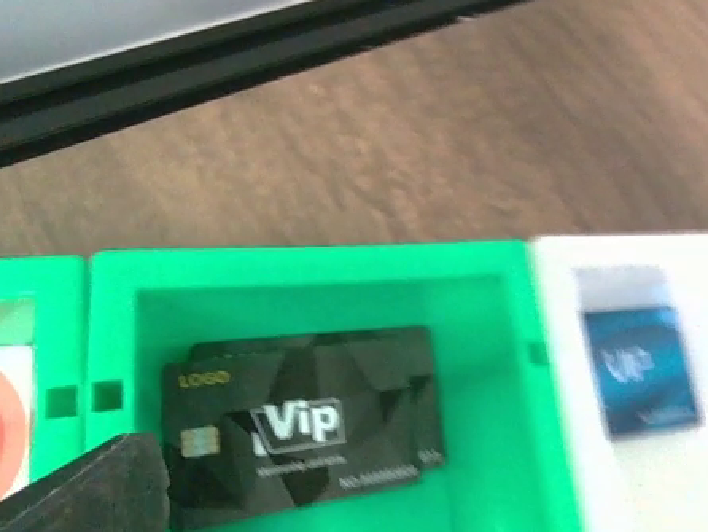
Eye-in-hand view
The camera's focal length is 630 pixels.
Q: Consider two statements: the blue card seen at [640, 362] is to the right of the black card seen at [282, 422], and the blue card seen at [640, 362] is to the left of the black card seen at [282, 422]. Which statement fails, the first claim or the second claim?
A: the second claim
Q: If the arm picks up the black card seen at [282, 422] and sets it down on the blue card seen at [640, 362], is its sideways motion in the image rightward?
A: yes
